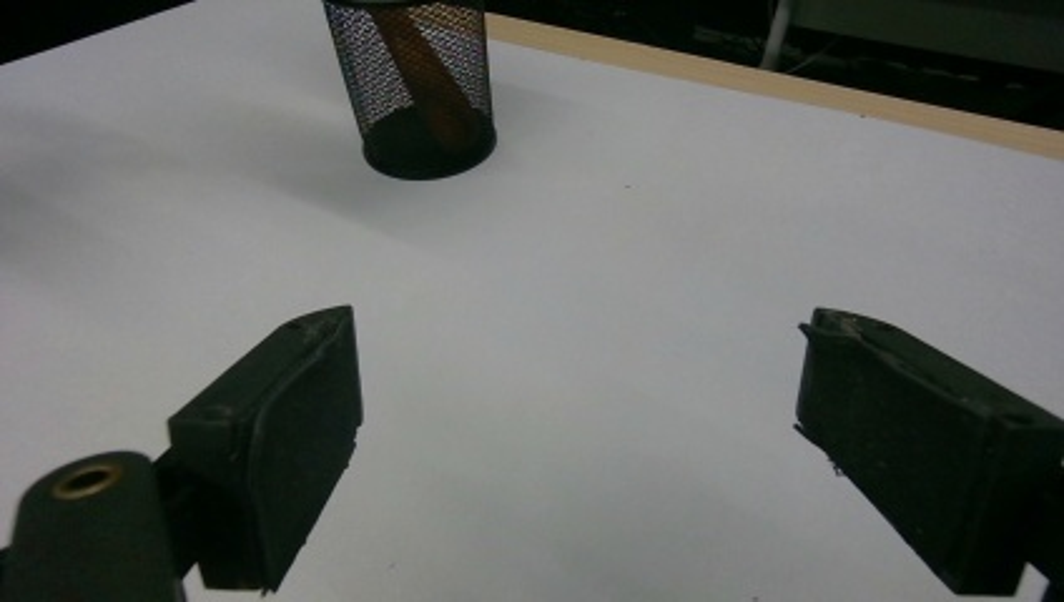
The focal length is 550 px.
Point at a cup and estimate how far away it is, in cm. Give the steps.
Position in the image: (415, 84)
Opposite edges: (350, 93), (487, 80)
Span in the image = sqrt((487 - 350)^2 + (93 - 80)^2) = 138 px
Real span ≈ 7.3 cm
Depth = focal length * real span / span in the image = 550 * 7.3 / 138 = 29.1 cm
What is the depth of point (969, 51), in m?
1.286
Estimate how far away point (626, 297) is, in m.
0.245
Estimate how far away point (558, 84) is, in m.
0.393
